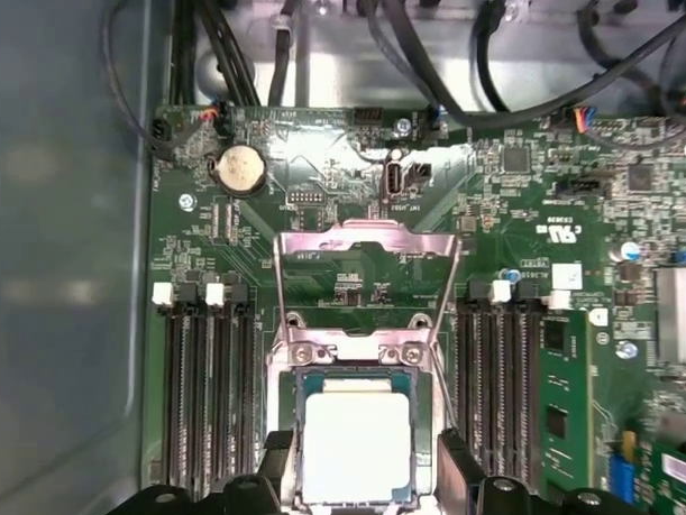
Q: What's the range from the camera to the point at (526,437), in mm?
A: Maybe 188mm.
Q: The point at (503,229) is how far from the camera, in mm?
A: About 199mm.
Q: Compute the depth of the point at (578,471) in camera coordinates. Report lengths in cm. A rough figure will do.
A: 16cm from the camera.
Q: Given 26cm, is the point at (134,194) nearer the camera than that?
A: Yes.
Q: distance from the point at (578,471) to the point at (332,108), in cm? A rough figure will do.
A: Around 18cm.
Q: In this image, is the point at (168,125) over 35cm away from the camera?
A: No.
